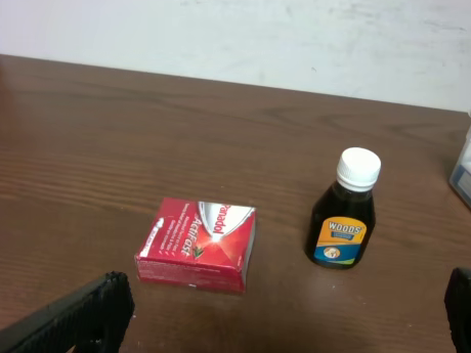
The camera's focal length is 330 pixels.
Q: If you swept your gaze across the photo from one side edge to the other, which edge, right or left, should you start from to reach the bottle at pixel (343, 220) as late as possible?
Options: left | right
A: left
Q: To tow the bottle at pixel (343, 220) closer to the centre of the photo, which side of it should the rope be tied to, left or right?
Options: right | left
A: left
